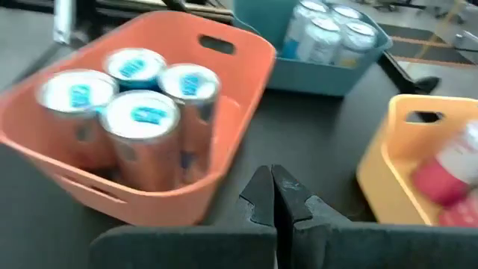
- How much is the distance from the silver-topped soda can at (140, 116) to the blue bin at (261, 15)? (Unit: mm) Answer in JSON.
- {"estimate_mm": 416}
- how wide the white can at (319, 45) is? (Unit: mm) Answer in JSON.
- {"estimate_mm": 60}
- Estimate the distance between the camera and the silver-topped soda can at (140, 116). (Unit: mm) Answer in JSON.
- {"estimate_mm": 179}
